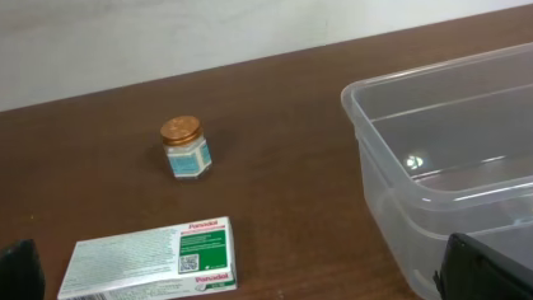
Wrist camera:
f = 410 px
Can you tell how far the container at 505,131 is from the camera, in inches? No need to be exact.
The depth is 13 in.
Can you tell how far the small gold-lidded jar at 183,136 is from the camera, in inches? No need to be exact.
The depth is 15 in.
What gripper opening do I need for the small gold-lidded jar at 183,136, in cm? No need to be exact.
I'd put it at 4 cm.
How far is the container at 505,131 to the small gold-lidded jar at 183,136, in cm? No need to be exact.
Approximately 27 cm.
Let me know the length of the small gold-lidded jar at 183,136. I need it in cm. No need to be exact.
6 cm, roughly.
